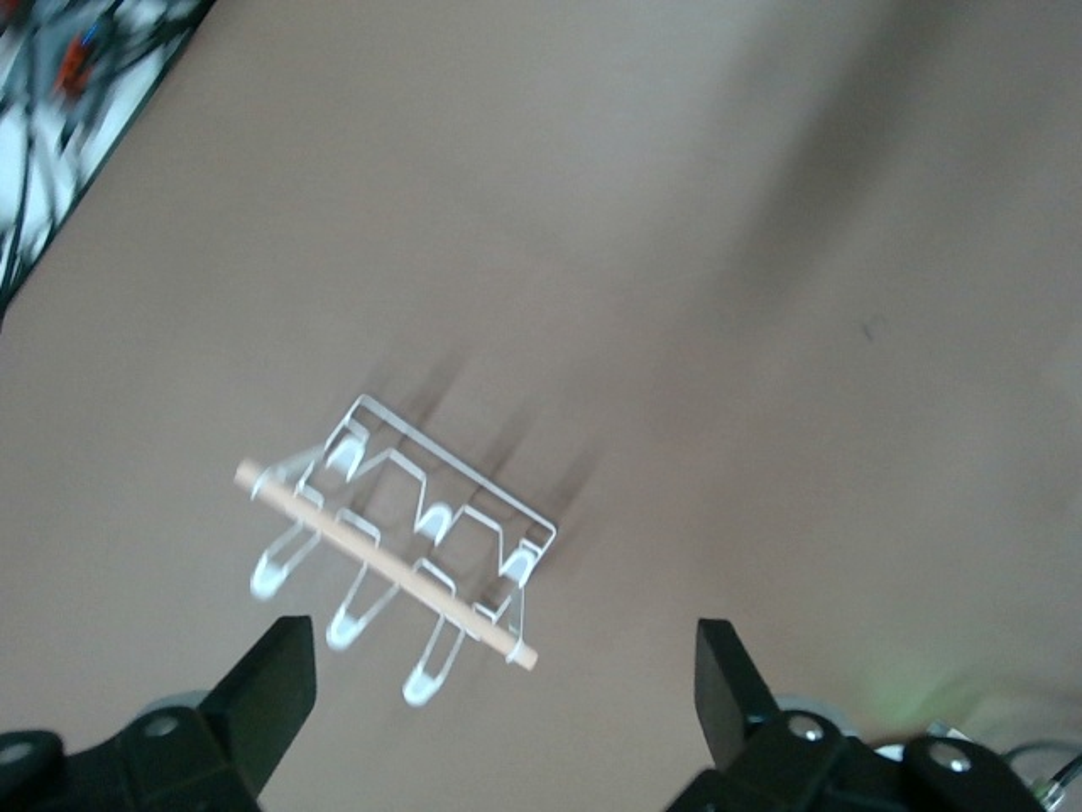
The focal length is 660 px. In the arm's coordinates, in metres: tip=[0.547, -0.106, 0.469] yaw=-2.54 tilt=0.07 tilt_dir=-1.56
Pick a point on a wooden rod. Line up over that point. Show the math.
Wooden rod: at (273, 491)
Where the gripper would land: (518, 463)
Offset right in the image: about -0.169 m
Offset up in the image: about 0.002 m
Image right, in the arm's axes = (cos(yaw), sin(yaw)) = (cos(-2.54), sin(-2.54)) = (-0.824, -0.566)
Image up, in the arm's axes = (-sin(yaw), cos(yaw)) = (0.566, -0.824)
Move = offset right * image right + offset up * image up = -0.169 * (-0.824, -0.566) + 0.002 * (0.566, -0.824) = (0.140, 0.094) m
Goal = tip + move = (0.547, -0.106) + (0.140, 0.094) = (0.687, -0.012) m
Distance to move = sqrt(0.140^2 + 0.094^2) = 0.169 m
Lined up before the move (within 0.02 m)? 0.169 >= 0.02, so no
